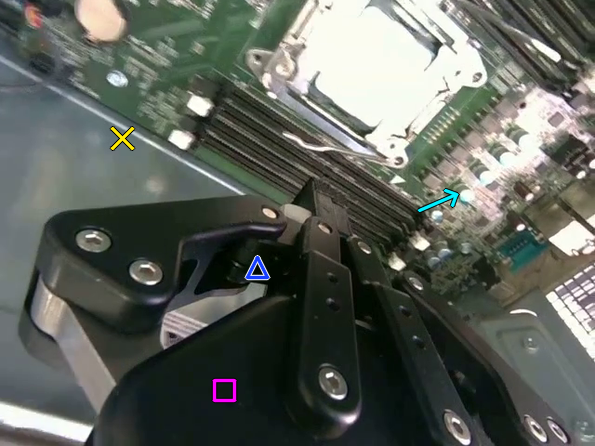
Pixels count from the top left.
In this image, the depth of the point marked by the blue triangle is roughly 11.3 cm.
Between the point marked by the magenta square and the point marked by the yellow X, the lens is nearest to the point marked by the magenta square.
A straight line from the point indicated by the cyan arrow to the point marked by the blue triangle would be 15.9 cm long.
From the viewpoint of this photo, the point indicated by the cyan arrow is 22.5 cm away.
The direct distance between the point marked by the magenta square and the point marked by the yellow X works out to 16.7 cm.
